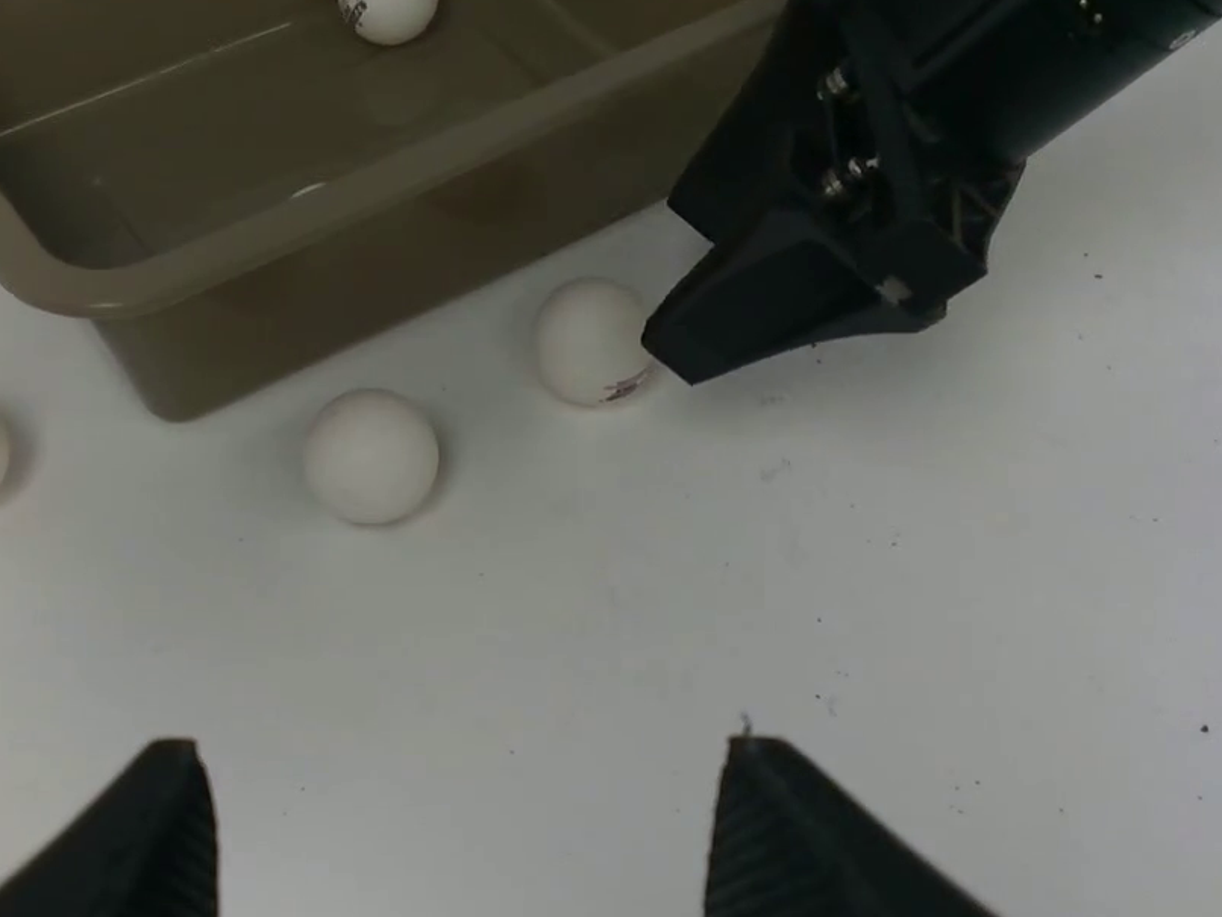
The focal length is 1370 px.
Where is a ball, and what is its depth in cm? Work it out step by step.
Position in the image: (369, 443)
Edge pixels: (303, 457), (438, 457)
Span in the image = 438 - 303 = 135 px
Real span ≈ 3.9 cm
Depth = focal length × real span / span in the image = 1370 × 3.9 / 135 = 39.6 cm
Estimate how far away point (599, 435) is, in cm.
43.5
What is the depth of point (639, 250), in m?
0.486
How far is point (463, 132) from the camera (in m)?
0.379
